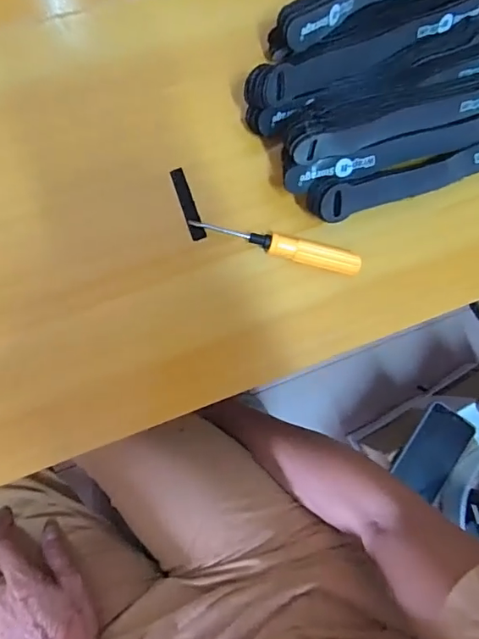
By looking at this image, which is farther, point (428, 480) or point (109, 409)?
point (428, 480)

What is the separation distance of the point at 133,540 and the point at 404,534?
11.26 inches

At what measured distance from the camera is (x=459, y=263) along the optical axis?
38.8 cm

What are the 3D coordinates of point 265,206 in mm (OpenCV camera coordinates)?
(19, -84, 363)

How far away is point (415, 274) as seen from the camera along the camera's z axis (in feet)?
1.246

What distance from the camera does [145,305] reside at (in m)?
0.353

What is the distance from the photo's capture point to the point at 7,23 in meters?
0.349

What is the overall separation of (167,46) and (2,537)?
41.8 cm

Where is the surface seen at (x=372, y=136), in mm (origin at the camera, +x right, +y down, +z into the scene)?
(92, -126, 338)

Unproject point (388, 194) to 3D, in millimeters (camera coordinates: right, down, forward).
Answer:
(108, -91, 359)

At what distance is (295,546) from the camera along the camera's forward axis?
0.420m

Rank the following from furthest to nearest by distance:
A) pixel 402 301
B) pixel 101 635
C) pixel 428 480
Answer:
pixel 428 480, pixel 101 635, pixel 402 301

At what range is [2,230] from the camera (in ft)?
1.095

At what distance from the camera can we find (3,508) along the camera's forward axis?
45.8 centimetres

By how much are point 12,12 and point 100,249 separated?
18.4cm

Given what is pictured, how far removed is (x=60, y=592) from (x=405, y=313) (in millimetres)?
359

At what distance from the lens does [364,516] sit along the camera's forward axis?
0.381 meters

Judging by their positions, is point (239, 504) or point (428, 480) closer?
point (239, 504)

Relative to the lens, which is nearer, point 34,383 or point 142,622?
point 34,383

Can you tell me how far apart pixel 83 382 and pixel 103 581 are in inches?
9.02

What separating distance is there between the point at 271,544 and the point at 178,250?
261mm

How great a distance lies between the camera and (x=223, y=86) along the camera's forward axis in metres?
0.365

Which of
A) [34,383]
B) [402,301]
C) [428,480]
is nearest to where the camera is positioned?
[34,383]
